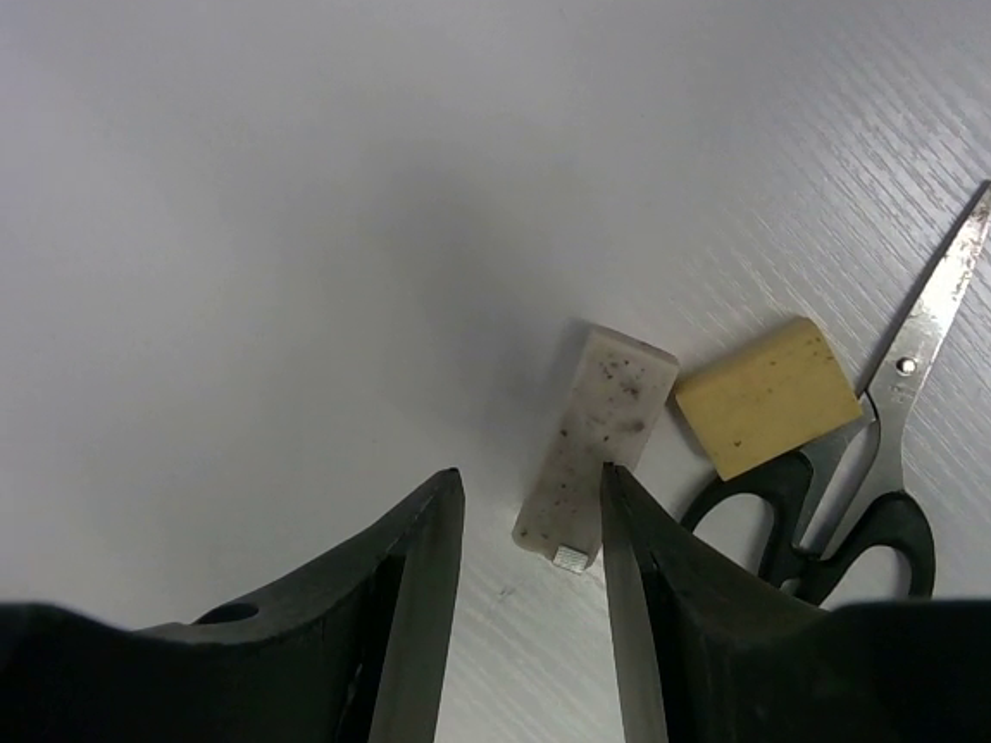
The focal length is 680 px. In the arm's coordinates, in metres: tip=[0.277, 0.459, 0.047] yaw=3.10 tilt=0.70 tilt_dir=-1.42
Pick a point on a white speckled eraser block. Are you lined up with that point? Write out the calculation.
White speckled eraser block: at (626, 378)
Where the gripper would land, going straight down: (541, 464)
Error right in the image ~ 0.019 m
Error up in the image ~ 0.021 m
Image right, in the arm's axes = (cos(yaw), sin(yaw)) = (cos(3.10), sin(3.10)) = (-0.999, 0.042)
Image up, in the arm's axes = (-sin(yaw), cos(yaw)) = (-0.042, -0.999)
Move = error right * image right + error up * image up = 0.019 * (-0.999, 0.042) + 0.021 * (-0.042, -0.999) = (-0.020, -0.020) m
Goal = tip + move = (0.277, 0.459) + (-0.020, -0.020) = (0.257, 0.439) m
Length of the move = sqrt((-0.020)**2 + (-0.020)**2) = 0.028 m
Lined up (within 0.02 m)? 0.028 >= 0.02, so no
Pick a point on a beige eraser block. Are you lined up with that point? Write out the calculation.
Beige eraser block: at (783, 392)
Where the gripper would land, going straight down: (541, 464)
Error right in the image ~ 0.052 m
Error up in the image ~ 0.020 m
Image right, in the arm's axes = (cos(yaw), sin(yaw)) = (cos(3.10), sin(3.10)) = (-0.999, 0.042)
Image up, in the arm's axes = (-sin(yaw), cos(yaw)) = (-0.042, -0.999)
Move = error right * image right + error up * image up = 0.052 * (-0.999, 0.042) + 0.020 * (-0.042, -0.999) = (-0.053, -0.018) m
Goal = tip + move = (0.277, 0.459) + (-0.053, -0.018) = (0.224, 0.441) m
Length of the move = sqrt((-0.053)**2 + (-0.018)**2) = 0.056 m
Lined up (within 0.02 m)? 0.056 >= 0.02, so no
